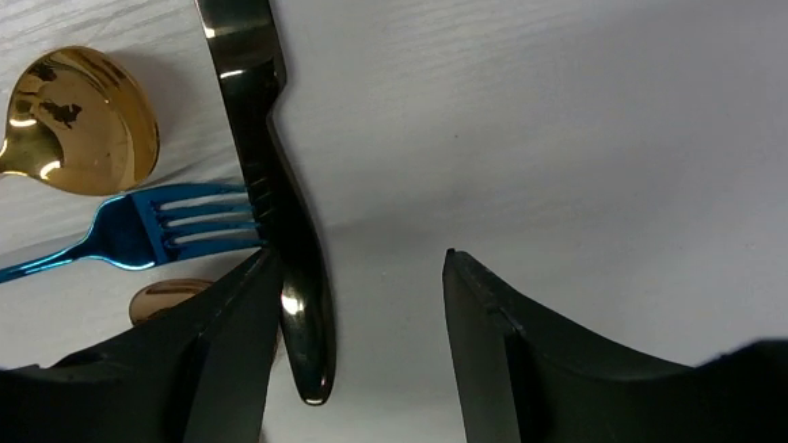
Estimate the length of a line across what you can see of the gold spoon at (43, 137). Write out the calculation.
Actual span ≈ 3.3 cm
Opposite edges: (40, 57), (45, 183)
Apparent span = √((45 − 40)² + (183 − 57)²) = 126 px
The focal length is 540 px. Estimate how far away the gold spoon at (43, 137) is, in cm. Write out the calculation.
Distance from the camera = focal length × actual span ÷ apparent span = 540 × 3.3 ÷ 126 = 14.1 cm
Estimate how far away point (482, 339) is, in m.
0.098
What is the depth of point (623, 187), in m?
0.158
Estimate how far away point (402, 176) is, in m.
0.156
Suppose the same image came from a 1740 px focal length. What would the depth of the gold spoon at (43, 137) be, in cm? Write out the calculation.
Distance from the camera = focal length × actual span ÷ apparent span = 1740 × 3.3 ÷ 126 = 45.6 cm
